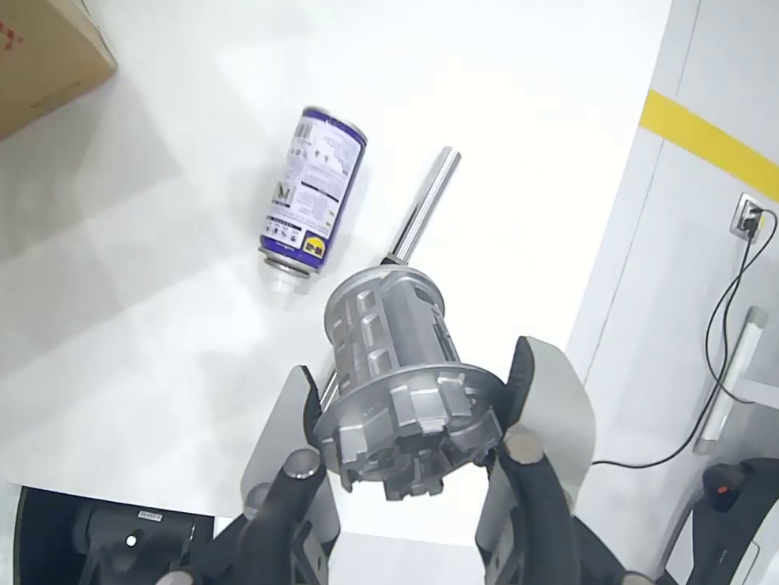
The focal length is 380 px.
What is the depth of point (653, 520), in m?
1.23
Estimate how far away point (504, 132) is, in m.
0.30
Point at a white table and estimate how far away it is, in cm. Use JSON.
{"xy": [403, 35], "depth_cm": 27.2}
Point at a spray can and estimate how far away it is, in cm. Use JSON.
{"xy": [314, 185], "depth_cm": 24.1}
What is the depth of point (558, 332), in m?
0.35
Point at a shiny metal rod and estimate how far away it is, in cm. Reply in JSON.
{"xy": [426, 203], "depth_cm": 29.2}
